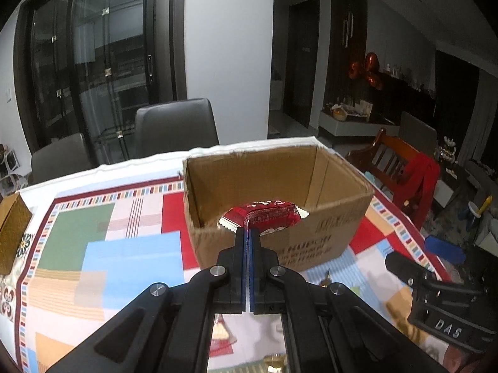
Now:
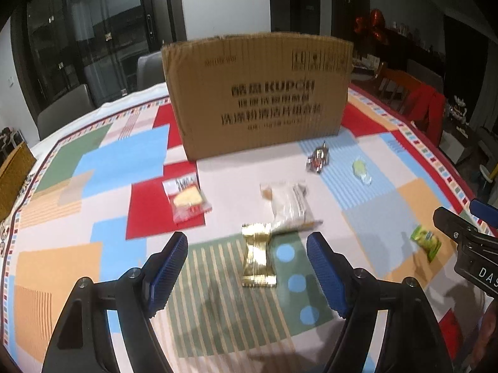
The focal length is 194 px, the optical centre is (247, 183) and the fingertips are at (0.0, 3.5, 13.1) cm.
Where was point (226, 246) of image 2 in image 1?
[251, 367]
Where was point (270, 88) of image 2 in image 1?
[292, 249]
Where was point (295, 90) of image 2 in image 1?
[313, 245]
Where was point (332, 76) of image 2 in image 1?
[349, 225]
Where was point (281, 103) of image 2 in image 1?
[298, 256]
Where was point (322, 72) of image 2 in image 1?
[341, 225]
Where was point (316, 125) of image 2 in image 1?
[324, 257]
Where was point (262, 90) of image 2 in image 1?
[285, 252]
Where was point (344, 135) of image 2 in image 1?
[346, 254]
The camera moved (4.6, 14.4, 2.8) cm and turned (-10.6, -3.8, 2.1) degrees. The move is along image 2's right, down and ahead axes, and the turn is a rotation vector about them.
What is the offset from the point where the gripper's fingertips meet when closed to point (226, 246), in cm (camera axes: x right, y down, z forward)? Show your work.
Same point in image 1: (251, 367)
Lens distortion: too large to triangulate
Depth ≈ 17.5 cm
Right of the camera ≈ -2.0 cm
Down from the camera ≈ 5.9 cm
Offset = (right, down, depth) - fingertips = (-2.0, 5.9, 17.5) - (0.0, 3.5, 13.1) = (-2.0, 2.4, 4.4) cm
Would the fingertips close on that exact spot? no
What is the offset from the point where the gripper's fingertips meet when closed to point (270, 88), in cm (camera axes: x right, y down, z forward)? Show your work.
Same point in image 1: (292, 249)
Lens distortion: too large to triangulate
Depth ≈ 20.1 cm
Right of the camera ≈ 2.7 cm
Down from the camera ≈ -10.9 cm
Offset = (right, down, depth) - fingertips = (2.7, -10.9, 20.1) - (0.0, 3.5, 13.1) = (2.7, -14.4, 7.0) cm
Would the fingertips close on that exact spot? no
